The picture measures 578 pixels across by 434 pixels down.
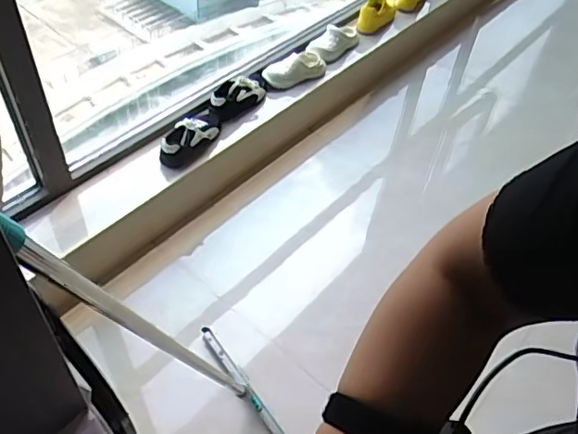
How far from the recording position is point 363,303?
155.4cm

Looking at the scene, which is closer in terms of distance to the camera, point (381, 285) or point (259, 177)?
point (381, 285)

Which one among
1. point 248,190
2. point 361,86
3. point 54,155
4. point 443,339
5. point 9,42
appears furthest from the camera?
point 361,86

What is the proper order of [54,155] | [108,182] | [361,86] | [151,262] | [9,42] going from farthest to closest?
[361,86], [151,262], [108,182], [54,155], [9,42]

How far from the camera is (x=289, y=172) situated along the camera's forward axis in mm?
2188

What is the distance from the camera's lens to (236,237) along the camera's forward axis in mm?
2114

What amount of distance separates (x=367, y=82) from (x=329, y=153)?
355mm

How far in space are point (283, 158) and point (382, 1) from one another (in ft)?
2.37

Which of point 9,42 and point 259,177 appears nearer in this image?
point 9,42

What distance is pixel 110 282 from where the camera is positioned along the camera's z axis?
5.762 ft

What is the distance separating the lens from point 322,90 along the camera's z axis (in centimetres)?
209.3

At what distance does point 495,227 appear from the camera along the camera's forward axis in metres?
0.33

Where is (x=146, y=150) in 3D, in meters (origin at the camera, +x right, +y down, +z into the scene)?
(-0.416, -0.194, 1.665)

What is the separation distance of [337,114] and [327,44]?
0.31 meters

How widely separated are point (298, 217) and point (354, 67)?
655 mm

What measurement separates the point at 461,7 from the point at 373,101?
0.65 metres

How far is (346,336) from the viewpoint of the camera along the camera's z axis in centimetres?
150.0

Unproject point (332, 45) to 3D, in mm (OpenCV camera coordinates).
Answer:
(162, -630, 2098)

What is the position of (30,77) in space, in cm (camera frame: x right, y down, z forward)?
(-59.4, -32.0, 130.6)

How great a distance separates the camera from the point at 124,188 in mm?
1671

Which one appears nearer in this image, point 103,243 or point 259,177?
point 103,243

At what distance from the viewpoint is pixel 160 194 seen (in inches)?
67.36

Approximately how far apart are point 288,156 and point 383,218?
0.45 metres
